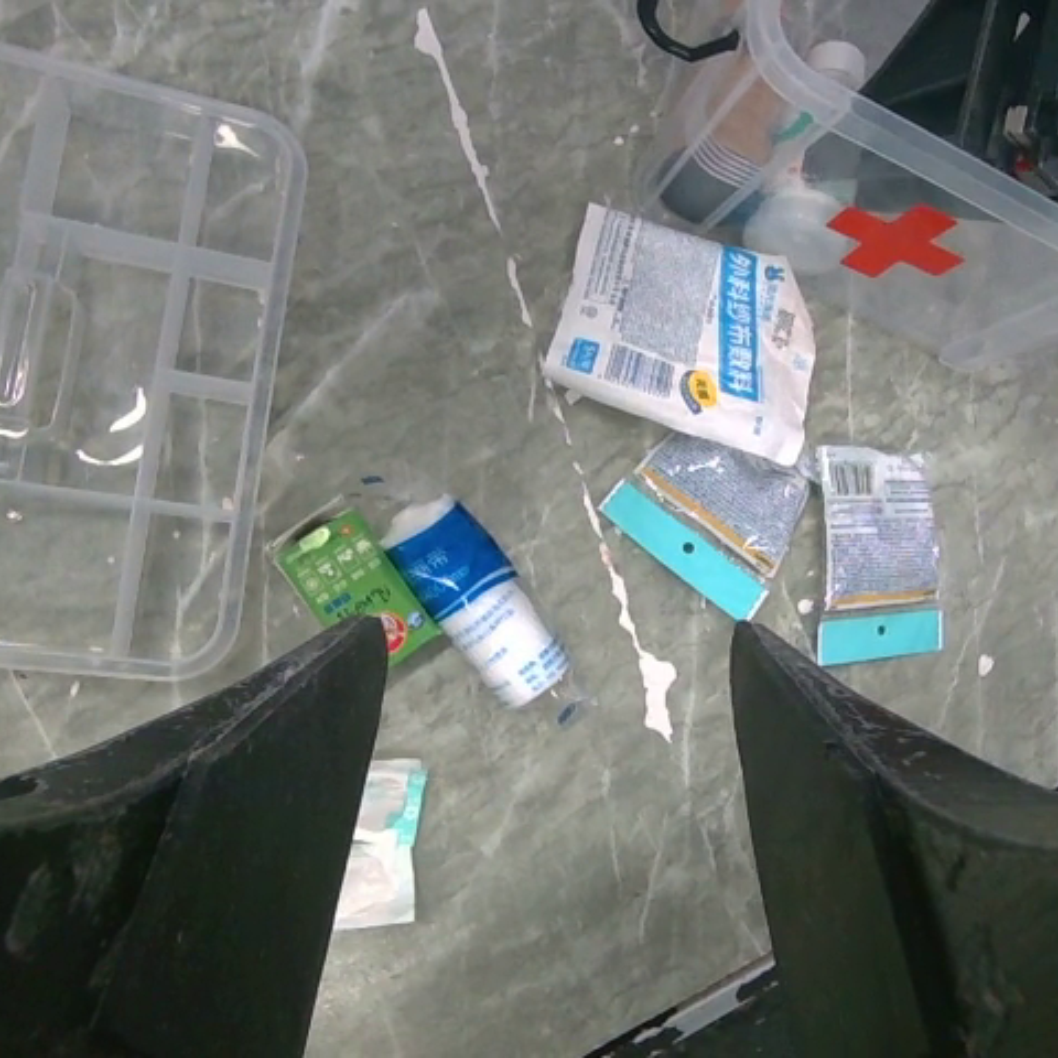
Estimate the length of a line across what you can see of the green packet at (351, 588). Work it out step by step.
Physical span ≈ 6.1 cm
Opposite edges: (307, 522), (401, 661)
Span in the image = √((401 − 307)² + (661 − 522)²) = 168 px
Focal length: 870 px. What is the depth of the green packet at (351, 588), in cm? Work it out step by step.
Depth = focal length × physical span ÷ span in the image = 870 × 6.1 ÷ 168 = 31.6 cm
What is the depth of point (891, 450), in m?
0.418
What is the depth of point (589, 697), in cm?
35.5
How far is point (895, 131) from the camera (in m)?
0.286
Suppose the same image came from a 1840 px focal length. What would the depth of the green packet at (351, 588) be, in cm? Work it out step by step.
Depth = focal length × physical span ÷ span in the image = 1840 × 6.1 ÷ 168 = 66.8 cm
